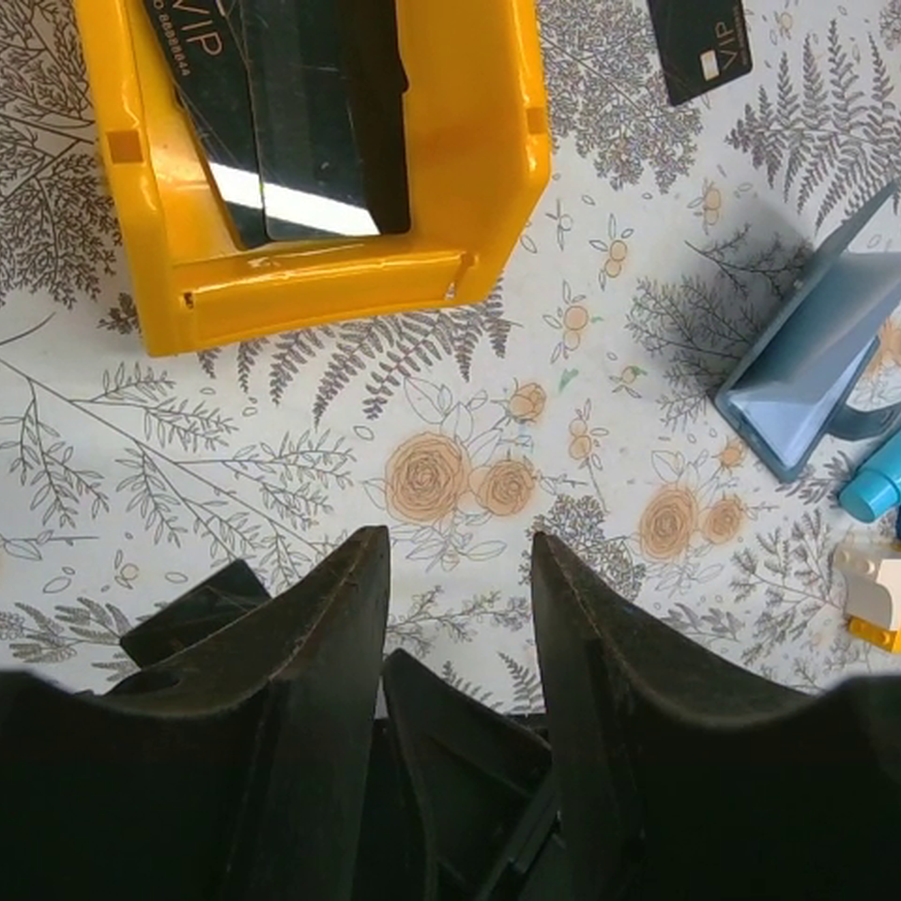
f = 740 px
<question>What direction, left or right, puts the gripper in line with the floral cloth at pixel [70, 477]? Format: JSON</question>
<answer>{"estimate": "left"}</answer>
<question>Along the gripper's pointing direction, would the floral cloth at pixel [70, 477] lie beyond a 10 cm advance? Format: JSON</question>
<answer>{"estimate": false}</answer>
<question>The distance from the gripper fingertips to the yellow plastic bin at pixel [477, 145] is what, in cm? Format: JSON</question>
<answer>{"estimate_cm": 14.4}</answer>
